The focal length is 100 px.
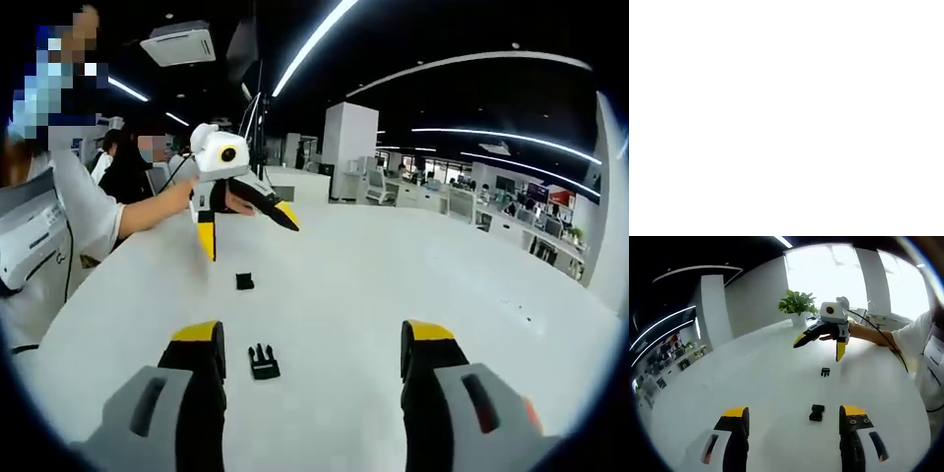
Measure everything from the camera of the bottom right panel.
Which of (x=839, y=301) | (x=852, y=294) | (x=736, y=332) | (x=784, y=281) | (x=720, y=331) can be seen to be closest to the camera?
(x=839, y=301)

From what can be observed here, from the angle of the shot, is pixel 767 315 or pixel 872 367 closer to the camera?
pixel 872 367

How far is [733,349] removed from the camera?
59.8 centimetres

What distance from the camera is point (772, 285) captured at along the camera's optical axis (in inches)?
82.49

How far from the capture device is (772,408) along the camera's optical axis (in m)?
0.172

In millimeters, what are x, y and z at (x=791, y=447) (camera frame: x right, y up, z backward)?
(1, -117, -103)

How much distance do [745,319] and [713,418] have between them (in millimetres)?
3336

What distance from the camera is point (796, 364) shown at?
306mm

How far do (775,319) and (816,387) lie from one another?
2.626 metres

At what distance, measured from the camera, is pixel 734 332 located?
128.70 inches

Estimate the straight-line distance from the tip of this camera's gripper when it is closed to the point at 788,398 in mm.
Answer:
70

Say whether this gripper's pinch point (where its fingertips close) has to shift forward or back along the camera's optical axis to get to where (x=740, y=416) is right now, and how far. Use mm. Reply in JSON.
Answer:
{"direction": "back", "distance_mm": 45}

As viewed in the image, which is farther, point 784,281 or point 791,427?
point 784,281

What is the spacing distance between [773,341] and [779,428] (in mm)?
508

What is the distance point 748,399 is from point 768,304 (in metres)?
2.722

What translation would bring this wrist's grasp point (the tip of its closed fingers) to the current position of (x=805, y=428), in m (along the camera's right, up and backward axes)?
(0.024, -0.051, -0.004)

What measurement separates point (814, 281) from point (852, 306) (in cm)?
97.2

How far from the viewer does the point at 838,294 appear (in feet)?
5.583

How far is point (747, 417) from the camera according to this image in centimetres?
9.1

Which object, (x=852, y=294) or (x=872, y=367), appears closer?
(x=872, y=367)

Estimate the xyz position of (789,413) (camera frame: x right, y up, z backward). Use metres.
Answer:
(-0.002, -0.091, -0.157)

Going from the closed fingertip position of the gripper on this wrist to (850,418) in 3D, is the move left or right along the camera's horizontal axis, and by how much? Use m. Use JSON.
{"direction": "right", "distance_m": 0.055}

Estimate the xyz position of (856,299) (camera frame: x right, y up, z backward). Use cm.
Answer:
(136.7, 124.9, -159.3)

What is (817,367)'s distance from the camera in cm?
27.3

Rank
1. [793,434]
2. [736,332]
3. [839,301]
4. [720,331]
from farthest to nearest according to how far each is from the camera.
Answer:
[736,332] → [720,331] → [839,301] → [793,434]

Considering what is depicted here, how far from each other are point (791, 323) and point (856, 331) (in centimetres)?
97.1

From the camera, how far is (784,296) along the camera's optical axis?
2154 millimetres
